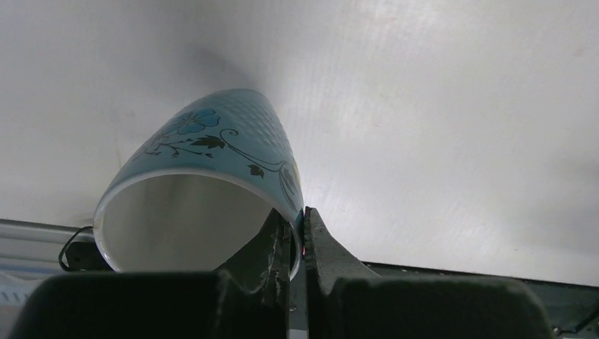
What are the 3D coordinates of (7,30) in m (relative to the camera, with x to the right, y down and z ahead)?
(-0.182, -0.087, 0.207)

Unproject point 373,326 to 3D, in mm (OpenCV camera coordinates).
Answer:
(7, 14, 30)

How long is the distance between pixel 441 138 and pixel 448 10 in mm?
93

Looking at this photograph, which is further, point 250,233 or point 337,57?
point 337,57

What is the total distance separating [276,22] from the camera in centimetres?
20.7

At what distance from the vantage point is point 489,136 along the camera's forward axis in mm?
258

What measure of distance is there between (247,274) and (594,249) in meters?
0.422

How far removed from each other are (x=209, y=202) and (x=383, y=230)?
192 mm

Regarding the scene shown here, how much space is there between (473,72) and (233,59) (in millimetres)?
165

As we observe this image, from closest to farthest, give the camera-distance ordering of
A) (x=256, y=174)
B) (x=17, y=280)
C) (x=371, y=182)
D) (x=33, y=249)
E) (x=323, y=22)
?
(x=256, y=174), (x=323, y=22), (x=371, y=182), (x=33, y=249), (x=17, y=280)

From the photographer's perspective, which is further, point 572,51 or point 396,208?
point 396,208

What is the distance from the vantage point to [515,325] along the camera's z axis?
0.029 metres

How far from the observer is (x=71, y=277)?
0.033 meters

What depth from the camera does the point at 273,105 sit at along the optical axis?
0.238m

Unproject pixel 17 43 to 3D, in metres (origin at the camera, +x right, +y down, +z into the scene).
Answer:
(-0.180, -0.080, 0.211)

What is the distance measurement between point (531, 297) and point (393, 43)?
0.211 metres

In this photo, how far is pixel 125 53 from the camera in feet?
0.708

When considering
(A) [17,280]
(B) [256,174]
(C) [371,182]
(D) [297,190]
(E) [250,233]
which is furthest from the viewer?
(A) [17,280]

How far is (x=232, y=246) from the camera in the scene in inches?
6.60

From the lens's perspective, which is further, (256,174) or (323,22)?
(323,22)

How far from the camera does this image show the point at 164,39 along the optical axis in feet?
0.692

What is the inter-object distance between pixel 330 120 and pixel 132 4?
0.147 metres

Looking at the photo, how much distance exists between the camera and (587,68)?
0.228 metres
